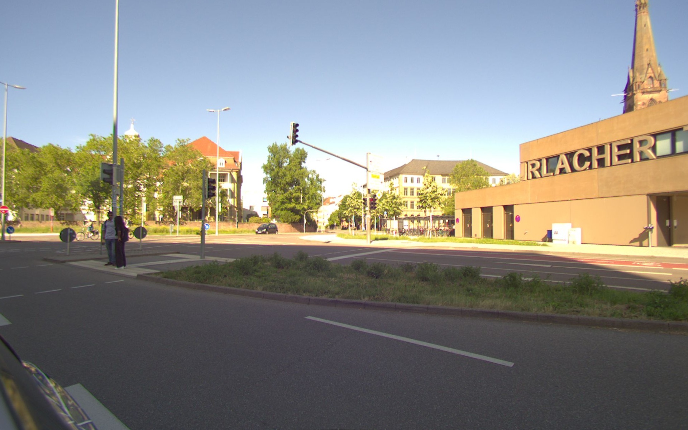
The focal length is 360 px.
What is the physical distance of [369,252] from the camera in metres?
16.7

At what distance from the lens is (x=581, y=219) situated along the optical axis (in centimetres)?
2322

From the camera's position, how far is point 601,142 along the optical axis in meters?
22.0

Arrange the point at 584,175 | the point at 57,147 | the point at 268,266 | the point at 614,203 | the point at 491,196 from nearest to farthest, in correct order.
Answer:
the point at 268,266 → the point at 614,203 → the point at 584,175 → the point at 491,196 → the point at 57,147

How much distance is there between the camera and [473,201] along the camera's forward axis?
34.0 meters

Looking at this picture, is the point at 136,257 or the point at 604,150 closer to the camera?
the point at 136,257

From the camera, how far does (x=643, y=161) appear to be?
19700 millimetres

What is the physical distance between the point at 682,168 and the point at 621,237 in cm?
459

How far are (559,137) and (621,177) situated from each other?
5.13 meters

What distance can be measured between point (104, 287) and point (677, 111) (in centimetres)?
2555

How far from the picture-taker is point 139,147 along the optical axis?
69.8 meters

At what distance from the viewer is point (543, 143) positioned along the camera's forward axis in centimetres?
2622

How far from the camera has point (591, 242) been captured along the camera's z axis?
22.5 meters

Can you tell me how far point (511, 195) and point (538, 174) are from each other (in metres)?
3.05

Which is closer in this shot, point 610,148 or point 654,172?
point 654,172

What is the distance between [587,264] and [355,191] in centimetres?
2946

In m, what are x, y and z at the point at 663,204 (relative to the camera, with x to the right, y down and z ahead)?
(17.87, -0.52, 19.69)

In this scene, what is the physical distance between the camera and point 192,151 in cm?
7426

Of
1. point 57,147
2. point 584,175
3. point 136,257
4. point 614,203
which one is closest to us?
point 136,257

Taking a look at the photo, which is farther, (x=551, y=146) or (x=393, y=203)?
(x=393, y=203)

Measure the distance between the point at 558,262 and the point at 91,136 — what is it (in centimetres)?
8091

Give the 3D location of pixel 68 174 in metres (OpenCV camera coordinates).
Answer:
(-53.06, -7.45, 70.27)

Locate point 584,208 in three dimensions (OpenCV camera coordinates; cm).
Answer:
(1584, -35, 2298)
